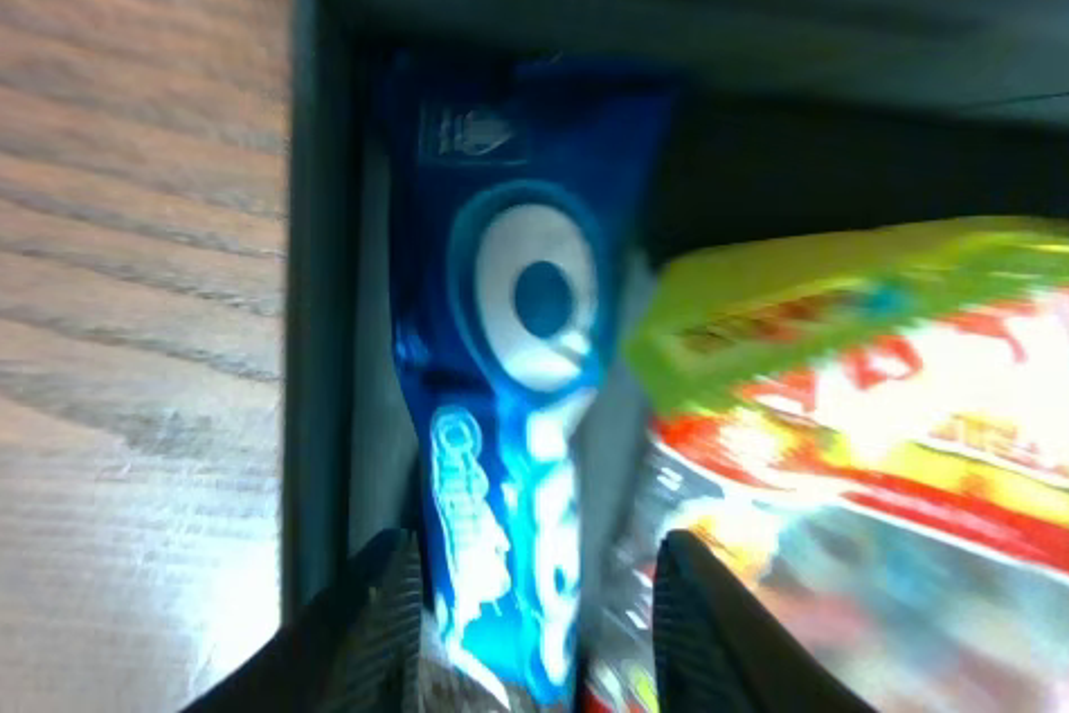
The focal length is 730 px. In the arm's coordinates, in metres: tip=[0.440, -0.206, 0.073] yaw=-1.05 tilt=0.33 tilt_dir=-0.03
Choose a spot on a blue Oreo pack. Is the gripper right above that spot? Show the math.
Blue Oreo pack: pixel (523, 138)
Spot straight below the gripper: (473, 404)
Offset right in the picture ≈ 0.007 m
Offset up in the picture ≈ 0.057 m
Picture right, in the arm's axes = (cos(yaw), sin(yaw)) = (cos(-1.05), sin(-1.05)) = (0.498, -0.867)
Picture up, in the arm's axes = (-sin(yaw), cos(yaw)) = (0.867, 0.498)
Move = offset right * picture right + offset up * picture up = 0.007 * (0.498, -0.867) + 0.057 * (0.867, 0.498) = (0.053, 0.022) m
New position = tip + move = (0.440, -0.206) + (0.053, 0.022) = (0.493, -0.184) m
Length of the move = sqrt(0.053^2 + 0.022^2) = 0.057 m
Lined up (within 0.02 m)? 0.057 >= 0.02, so no
